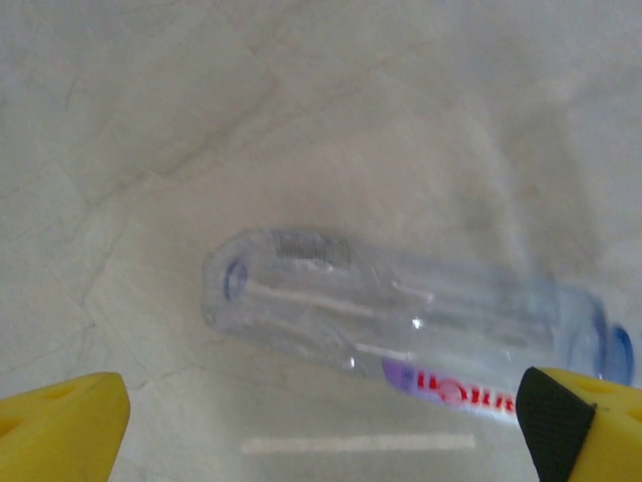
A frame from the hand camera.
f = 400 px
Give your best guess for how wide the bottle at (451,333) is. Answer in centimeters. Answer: ~6.7 cm
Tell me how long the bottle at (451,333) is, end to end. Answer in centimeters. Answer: ~21.3 cm
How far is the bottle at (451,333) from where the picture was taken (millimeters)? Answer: ~188 mm
